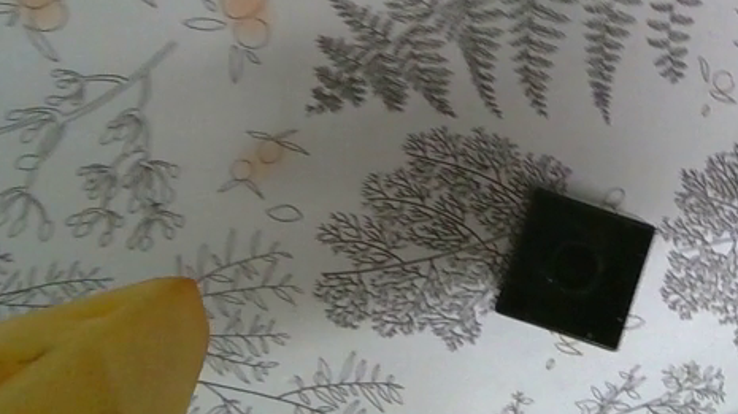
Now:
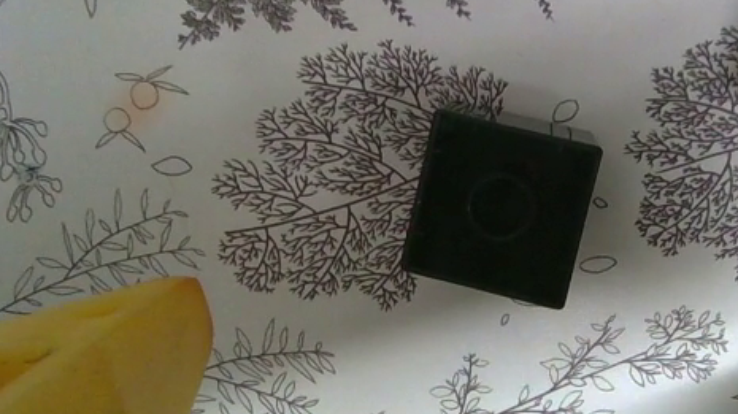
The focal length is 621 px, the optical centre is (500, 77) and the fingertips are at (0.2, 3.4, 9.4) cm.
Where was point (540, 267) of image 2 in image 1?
[602, 318]
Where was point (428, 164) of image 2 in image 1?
[523, 229]
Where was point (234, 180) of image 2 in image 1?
[336, 229]
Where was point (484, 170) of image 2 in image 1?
[566, 237]
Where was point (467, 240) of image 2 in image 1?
[549, 291]
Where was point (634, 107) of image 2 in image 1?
[665, 197]
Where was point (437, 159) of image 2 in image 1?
[531, 225]
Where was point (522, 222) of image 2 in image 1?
[591, 281]
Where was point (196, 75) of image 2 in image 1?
[317, 139]
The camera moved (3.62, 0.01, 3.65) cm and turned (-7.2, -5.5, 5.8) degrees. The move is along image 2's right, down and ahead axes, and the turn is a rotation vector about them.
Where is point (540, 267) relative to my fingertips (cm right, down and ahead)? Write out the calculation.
Same point in image 1: (602, 318)
Lens distortion: small
With the camera's turn undone = (602, 318) rotated by (7.2, 5.5, -5.8) degrees = (679, 222)
Shift in x = 679 - 540 = 139 px
Pixels from centre = 679 - 500 = 179 px
Depth = (focal length * move right - pixels from centre * move ahead) / shift = (621 * 3.62 - 179 * 3.65) / 139 = (2248.02 - 653.35) / 139 = 1594.67 / 139 = 11.5 cm
Right of the camera = (x - centre x) * depth / focal length = (540 - 500) * 11.5 / 621 = 0.7 cm
Down from the camera = (y - centre y) * depth / focal length = (267 - 77) * 11.5 / 621 = 3.5 cm
Offset = (right, down, depth) - fingertips = (0.7, 3.5, 11.5) - (0.2, 3.4, 9.4) = (0.5, 0.1, 2.1) cm
Between the fingers? no
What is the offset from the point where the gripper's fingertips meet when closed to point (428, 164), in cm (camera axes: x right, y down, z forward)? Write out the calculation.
Same point in image 1: (523, 229)
Lens distortion: small
With the camera's turn undone = (523, 229) rotated by (7.2, 5.5, -5.8) degrees = (593, 143)
Shift in x = 593 - 428 = 165 px
Pixels from centre = 593 - 500 = 93 px
Depth = (focal length * move right - pixels from centre * move ahead) / shift = (621 * 3.62 - 93 * 3.65) / 165 = (2248.02 - 339.45) / 165 = 1908.57 / 165 = 11.6 cm
Right of the camera = (x - centre x) * depth / focal length = (428 - 500) * 11.6 / 621 = -1.3 cm
Down from the camera = (y - centre y) * depth / focal length = (164 - 77) * 11.6 / 621 = 1.6 cm
Offset = (right, down, depth) - fingertips = (-1.3, 1.6, 11.6) - (0.2, 3.4, 9.4) = (-1.5, -1.8, 2.2) cm
Between the fingers? no
